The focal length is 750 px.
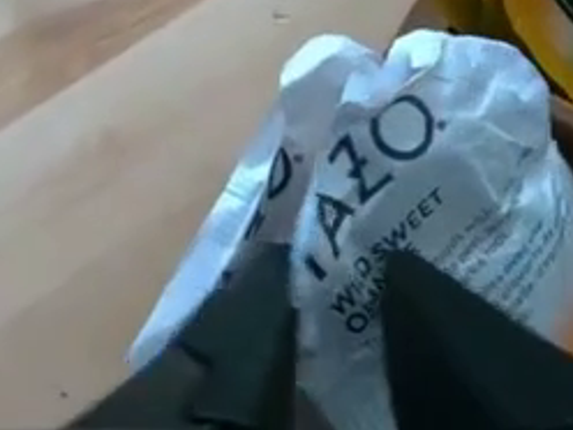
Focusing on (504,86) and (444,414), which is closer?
(444,414)

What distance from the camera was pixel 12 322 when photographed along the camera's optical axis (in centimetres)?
18.3

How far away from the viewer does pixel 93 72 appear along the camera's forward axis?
0.632ft

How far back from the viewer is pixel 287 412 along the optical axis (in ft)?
0.29

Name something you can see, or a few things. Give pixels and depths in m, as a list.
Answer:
- white-and-orange tea sachet (428, 199): 0.108 m

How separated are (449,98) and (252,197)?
0.106 feet

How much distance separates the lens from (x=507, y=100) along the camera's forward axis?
11.2 cm

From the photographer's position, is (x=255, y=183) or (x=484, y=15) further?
(x=484, y=15)

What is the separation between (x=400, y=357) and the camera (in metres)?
0.09

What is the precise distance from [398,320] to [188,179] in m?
0.10

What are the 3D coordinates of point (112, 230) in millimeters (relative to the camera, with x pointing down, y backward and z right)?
(3, -185, -43)

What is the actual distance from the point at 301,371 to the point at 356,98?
0.04 meters

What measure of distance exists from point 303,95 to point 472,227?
32 millimetres

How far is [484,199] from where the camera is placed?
110 mm

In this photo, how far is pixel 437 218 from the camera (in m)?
0.11

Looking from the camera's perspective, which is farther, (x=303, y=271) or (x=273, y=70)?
(x=273, y=70)

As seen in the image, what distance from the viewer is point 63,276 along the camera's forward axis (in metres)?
0.18

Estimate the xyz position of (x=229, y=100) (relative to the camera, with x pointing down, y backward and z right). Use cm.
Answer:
(-2.9, -18.8, -1.4)
